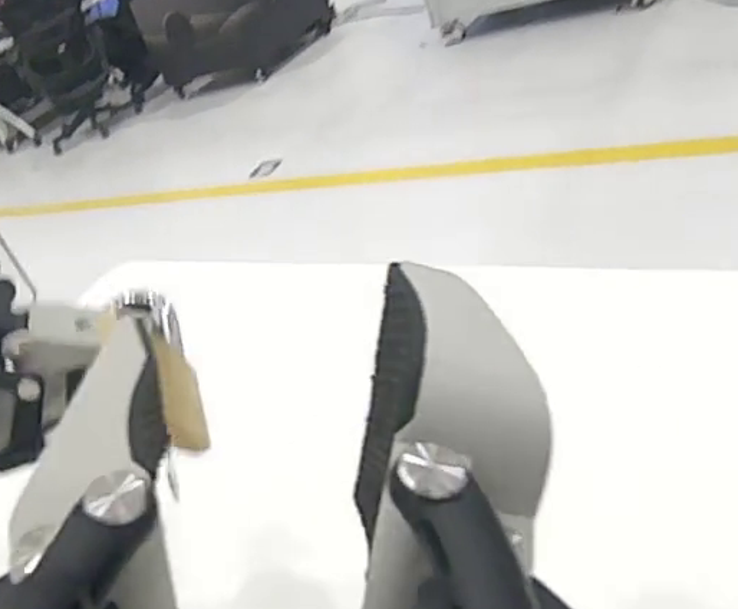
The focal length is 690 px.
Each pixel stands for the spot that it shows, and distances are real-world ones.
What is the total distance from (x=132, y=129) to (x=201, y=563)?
416.8 cm

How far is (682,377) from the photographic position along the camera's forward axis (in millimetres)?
377

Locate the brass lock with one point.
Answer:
(181,402)

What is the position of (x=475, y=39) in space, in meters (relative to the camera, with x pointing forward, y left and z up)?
(3.209, -0.484, 1.185)

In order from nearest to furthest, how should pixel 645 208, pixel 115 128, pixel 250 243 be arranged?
pixel 645 208
pixel 250 243
pixel 115 128

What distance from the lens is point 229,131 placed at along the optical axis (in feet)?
11.083

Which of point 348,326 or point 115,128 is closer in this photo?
point 348,326

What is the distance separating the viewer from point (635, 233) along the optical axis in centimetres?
167.9

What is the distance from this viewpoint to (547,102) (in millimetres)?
2409

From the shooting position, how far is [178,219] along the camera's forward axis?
268.5cm

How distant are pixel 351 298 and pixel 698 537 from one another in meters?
0.284

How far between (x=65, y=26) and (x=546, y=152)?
3.470 meters

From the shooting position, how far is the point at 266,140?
308.8cm

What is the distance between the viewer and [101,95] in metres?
4.500

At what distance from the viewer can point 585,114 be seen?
7.369 ft

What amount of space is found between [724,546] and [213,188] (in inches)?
106.82

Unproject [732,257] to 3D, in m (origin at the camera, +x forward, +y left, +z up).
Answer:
(1.508, -0.721, 0.095)

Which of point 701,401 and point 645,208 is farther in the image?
point 645,208
